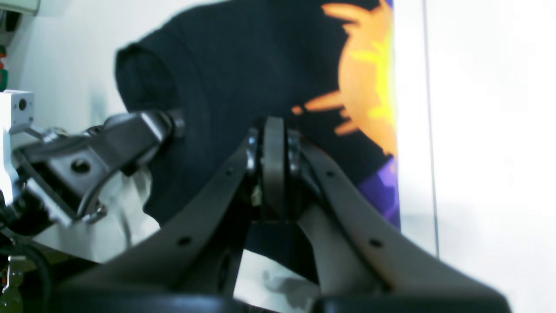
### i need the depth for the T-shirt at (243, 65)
8 inches.

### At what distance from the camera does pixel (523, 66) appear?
5 inches.

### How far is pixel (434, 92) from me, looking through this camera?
6 inches.

